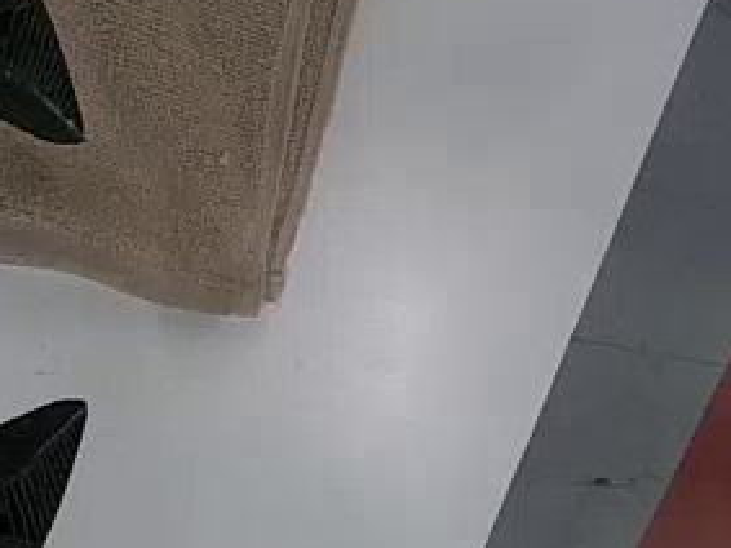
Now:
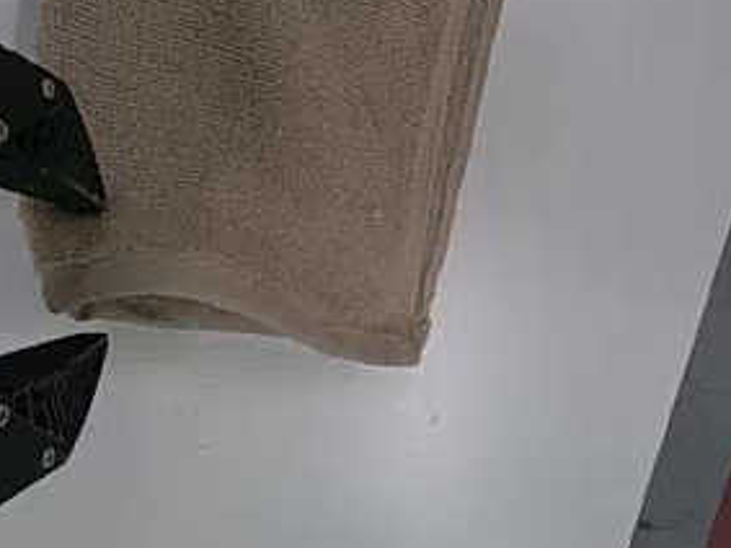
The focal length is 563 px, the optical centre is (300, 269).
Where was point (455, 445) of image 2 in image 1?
[324, 392]
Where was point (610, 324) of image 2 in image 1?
[496, 282]
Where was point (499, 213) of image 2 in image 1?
[375, 161]
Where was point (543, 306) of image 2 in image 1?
[422, 260]
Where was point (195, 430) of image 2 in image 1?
[43, 361]
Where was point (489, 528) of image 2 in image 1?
[359, 473]
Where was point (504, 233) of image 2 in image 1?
[380, 183]
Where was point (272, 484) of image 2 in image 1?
[128, 418]
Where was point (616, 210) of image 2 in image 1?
[506, 166]
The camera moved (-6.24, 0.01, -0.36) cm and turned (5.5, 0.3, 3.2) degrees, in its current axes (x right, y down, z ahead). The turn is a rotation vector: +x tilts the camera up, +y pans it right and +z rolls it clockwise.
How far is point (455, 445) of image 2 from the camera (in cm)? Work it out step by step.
Match in image 1: (324, 392)
Lens distortion: small
Corrected for the turn = (324, 392) rotated by (-5.5, -0.3, -3.2) degrees = (330, 448)
Disparity in x = 330 - 455 = -125 px
Pixels from centre = 330 - 300 = 30 px
Depth = (focal length × move right - pixels from centre × move ahead) / disparity = (563 × (-6.24) - 30 × (-0.36)) / (-125) = (-3513.12 - (-10.8)) / (-125) = -3502.32 / (-125) = 28.0 cm
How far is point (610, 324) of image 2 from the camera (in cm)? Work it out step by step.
Match in image 1: (496, 282)
Lens distortion: small
Corrected for the turn = (496, 282) rotated by (-5.5, -0.3, -3.2) degrees = (496, 325)
Disparity in x = 496 - 610 = -114 px
Pixels from centre = 496 - 300 = 196 px
Depth = (focal length × move right - pixels from centre × move ahead) / disparity = (563 × (-6.24) - 196 × (-0.36)) / (-114) = (-3513.12 - (-70.56)) / (-114) = -3442.56 / (-114) = 30.2 cm
